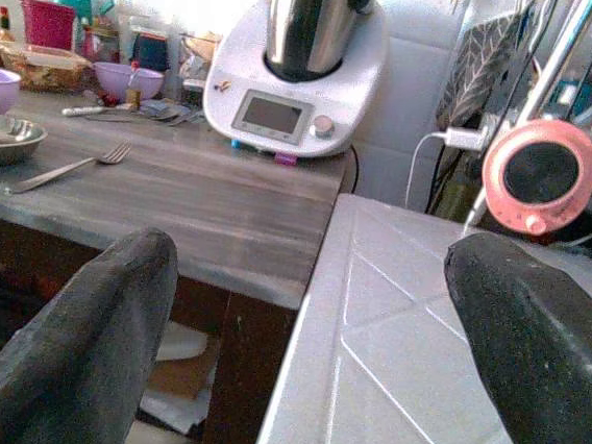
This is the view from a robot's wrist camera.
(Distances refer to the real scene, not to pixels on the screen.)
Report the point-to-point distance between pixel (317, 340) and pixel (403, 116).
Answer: 0.718 m
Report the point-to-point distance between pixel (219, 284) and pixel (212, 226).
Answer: 0.074 m
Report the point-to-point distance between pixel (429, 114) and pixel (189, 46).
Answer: 0.527 m
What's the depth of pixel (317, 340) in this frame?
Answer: 0.273 m
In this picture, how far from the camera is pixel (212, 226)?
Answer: 0.396 m
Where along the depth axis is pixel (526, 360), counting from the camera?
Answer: 0.072 m
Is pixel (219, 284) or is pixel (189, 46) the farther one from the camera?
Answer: pixel (189, 46)
